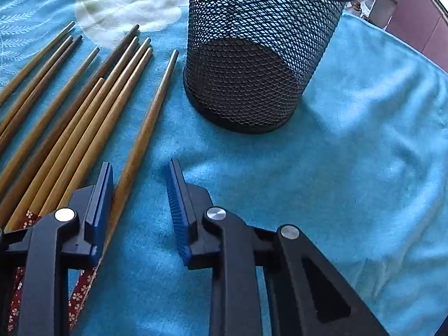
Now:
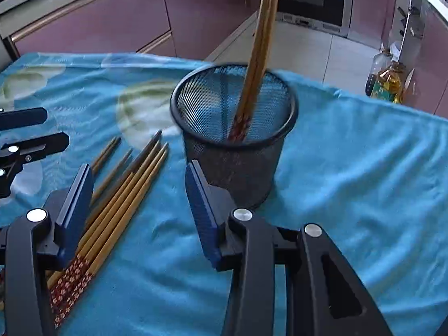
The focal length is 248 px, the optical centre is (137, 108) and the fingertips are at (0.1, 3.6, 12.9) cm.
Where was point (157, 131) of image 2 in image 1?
[132, 26]
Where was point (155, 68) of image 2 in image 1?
out of view
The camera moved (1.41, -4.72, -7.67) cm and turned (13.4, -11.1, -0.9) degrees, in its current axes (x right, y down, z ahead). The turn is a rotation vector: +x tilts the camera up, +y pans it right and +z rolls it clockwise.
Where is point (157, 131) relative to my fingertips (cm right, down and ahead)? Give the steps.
Match in image 1: (132, 26)
Lens distortion: small
Without the rotation = (132, 26) rotated by (-13.4, 11.1, 0.9) degrees = (181, 86)
Parallax in y = 86 - 131 = -45 px
Pixels from centre = 86 - 108 = -22 px
Depth = (focal length · move down - pixels from centre · move ahead) / parallax = (248 · (-4.72) - (-22) · (-7.67)) / (-45) = (-1170.56 - 168.74) / (-45) = -1339.3 / (-45) = 29.8 cm
Right of the camera = (x - centre x) · depth / focal length = (157 - 137) · 29.8 / 248 = 2.4 cm
Down from the camera = (y - centre y) · depth / focal length = (131 - 108) · 29.8 / 248 = 2.8 cm
Offset = (right, down, depth) - fingertips = (2.4, 2.8, 29.8) - (0.1, 3.6, 12.9) = (2.3, -0.8, 16.9) cm
Would the fingertips close on that exact spot? no
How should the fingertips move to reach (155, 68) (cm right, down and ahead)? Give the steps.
Match in image 1: out of view, so can't triangulate
Depth by eye ≈ 37.6 cm
Right of the camera = (x - centre x) · depth / focal length = (155 - 137) · 37.6 / 248 = 2.7 cm
Down from the camera = (y - centre y) · depth / focal length = (68 - 108) · 37.6 / 248 = -6.1 cm
Offset = (right, down, depth) - fingertips = (2.7, -6.1, 37.6) - (0.1, 3.6, 12.9) = (2.6, -9.7, 24.7) cm
Would the fingertips close on that exact spot? no
